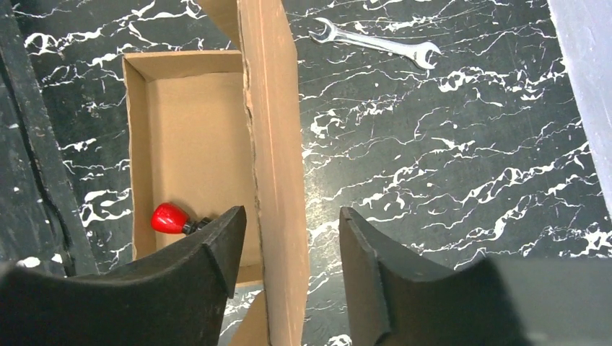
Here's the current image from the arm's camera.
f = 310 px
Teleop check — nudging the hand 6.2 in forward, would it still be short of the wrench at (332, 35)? yes
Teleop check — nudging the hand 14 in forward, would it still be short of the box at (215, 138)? no
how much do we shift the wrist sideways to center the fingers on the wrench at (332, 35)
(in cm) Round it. right: 5 cm
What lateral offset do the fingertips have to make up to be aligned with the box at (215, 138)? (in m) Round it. left: 0.11 m
